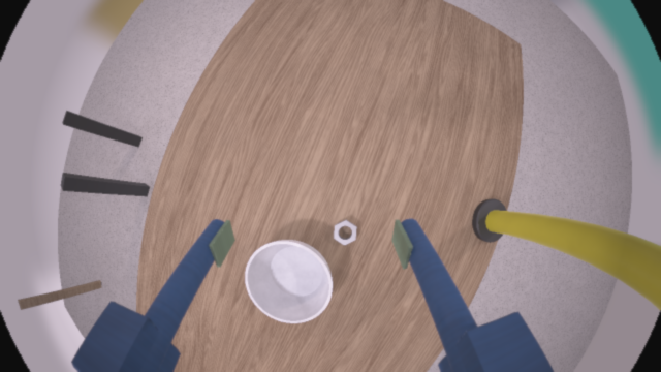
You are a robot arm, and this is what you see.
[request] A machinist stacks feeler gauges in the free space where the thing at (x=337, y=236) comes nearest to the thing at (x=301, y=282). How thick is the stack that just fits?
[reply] about 1.4in
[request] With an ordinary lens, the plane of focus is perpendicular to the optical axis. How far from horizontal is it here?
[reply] about 6 deg
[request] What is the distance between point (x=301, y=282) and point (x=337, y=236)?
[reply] about 4.8in
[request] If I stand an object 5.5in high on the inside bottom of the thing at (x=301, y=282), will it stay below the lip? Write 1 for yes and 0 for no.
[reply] 0
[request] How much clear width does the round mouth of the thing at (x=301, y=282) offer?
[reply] about 5.5in
